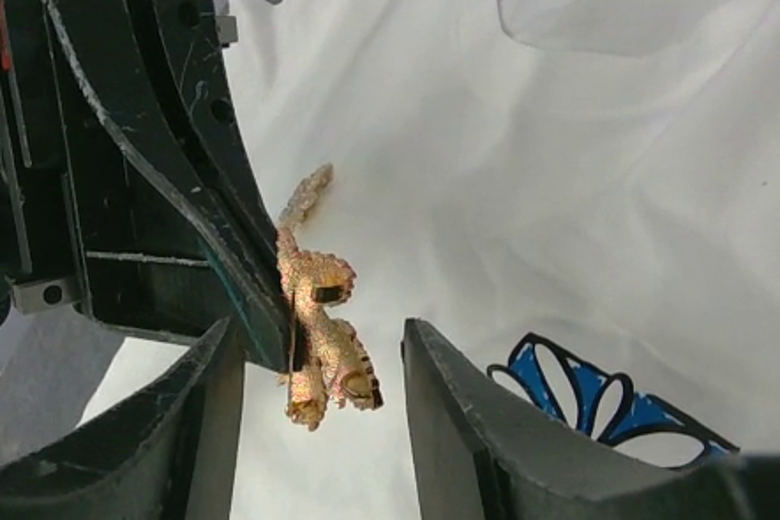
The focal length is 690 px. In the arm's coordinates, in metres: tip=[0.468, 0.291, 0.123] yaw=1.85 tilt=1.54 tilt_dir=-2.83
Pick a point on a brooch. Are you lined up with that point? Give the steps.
Brooch: pixel (323, 316)
Going straight down, the gripper lands at: (566, 456)
Error right in the image ~ -0.005 m
Error up in the image ~ 0.009 m
Image right, in the arm's axes = (cos(yaw), sin(yaw)) = (cos(1.85), sin(1.85)) = (-0.276, 0.961)
Image up, in the arm's axes = (-sin(yaw), cos(yaw)) = (-0.961, -0.276)
Move = error right * image right + error up * image up = -0.005 * (-0.276, 0.961) + 0.009 * (-0.961, -0.276) = (-0.007, -0.007) m
Goal = tip + move = (0.468, 0.291) + (-0.007, -0.007) = (0.461, 0.284) m
Distance to move = sqrt((-0.007)**2 + (-0.007)**2) = 0.010 m
Lined up (within 0.02 m)? 0.010 < 0.02, so yes
